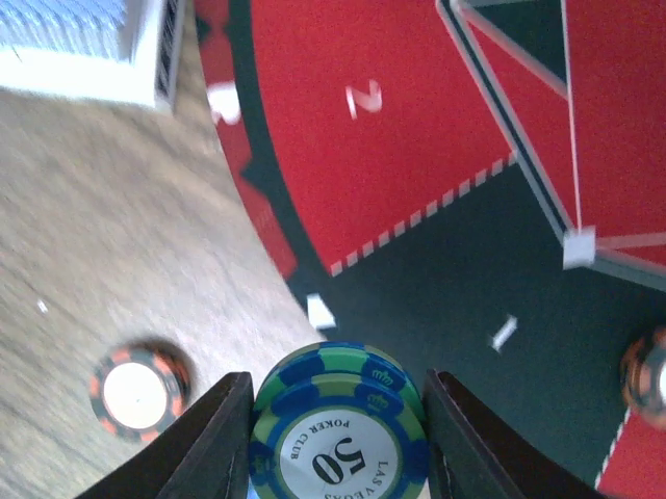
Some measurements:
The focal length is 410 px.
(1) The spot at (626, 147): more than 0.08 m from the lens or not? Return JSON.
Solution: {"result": true}
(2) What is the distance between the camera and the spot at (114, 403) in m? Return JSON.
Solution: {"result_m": 0.169}
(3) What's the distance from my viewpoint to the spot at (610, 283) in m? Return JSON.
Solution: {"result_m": 0.162}
